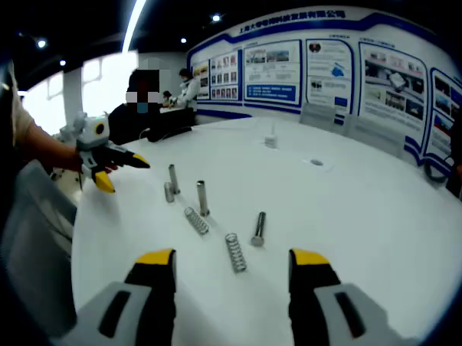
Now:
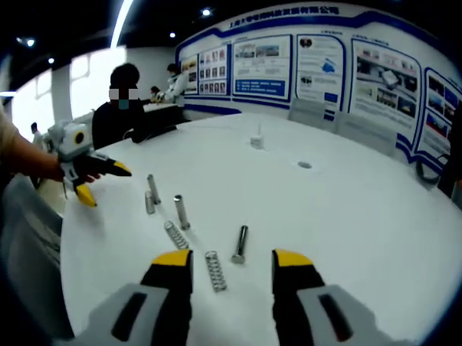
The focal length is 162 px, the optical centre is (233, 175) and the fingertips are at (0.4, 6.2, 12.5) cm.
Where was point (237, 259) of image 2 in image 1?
[256, 240]
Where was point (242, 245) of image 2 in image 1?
[260, 229]
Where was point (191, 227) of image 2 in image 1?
[210, 214]
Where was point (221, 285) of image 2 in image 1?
[241, 266]
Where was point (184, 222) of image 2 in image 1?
[204, 209]
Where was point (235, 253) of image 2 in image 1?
[254, 236]
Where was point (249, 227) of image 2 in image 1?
[266, 214]
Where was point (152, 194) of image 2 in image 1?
[171, 185]
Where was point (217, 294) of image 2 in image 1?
[237, 274]
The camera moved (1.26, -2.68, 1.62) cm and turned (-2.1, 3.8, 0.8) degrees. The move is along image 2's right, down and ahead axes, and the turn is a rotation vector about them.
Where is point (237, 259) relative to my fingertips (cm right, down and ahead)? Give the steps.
Same point in image 1: (256, 240)
Lens distortion: too large to triangulate
Estimated depth ≈ 17.7 cm
Right of the camera ≈ 0.5 cm
Down from the camera ≈ 10.0 cm
Offset = (right, down, depth) - fingertips = (0.5, 10.0, 17.7) - (0.4, 6.2, 12.5) = (0.1, 3.8, 5.2) cm
Between the fingers? no
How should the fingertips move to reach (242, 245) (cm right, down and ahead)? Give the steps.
Same point in image 1: (260, 229)
Lens distortion: too large to triangulate
Estimated depth ≈ 19.1 cm
Right of the camera ≈ 1.2 cm
Down from the camera ≈ 8.8 cm
Offset = (right, down, depth) - fingertips = (1.2, 8.8, 19.1) - (0.4, 6.2, 12.5) = (0.8, 2.6, 6.6) cm
Between the fingers? no
